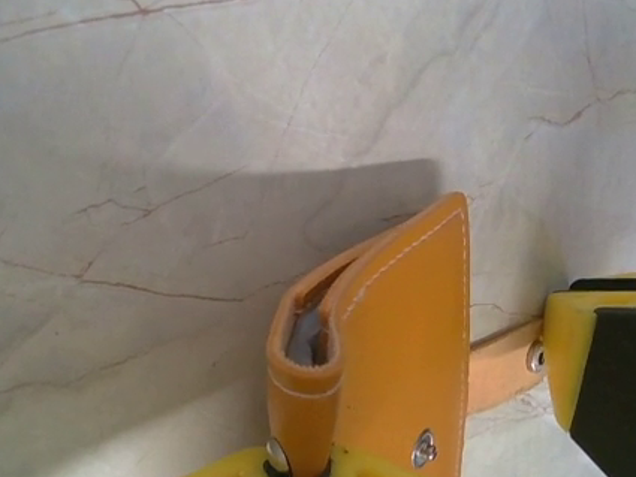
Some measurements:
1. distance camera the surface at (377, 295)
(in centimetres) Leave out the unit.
10.7
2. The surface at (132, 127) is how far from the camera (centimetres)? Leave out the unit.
8.6
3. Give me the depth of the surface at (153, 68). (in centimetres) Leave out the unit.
8.6
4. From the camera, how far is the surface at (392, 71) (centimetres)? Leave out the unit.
11.6
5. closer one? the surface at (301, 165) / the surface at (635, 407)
surface at (301, 165)
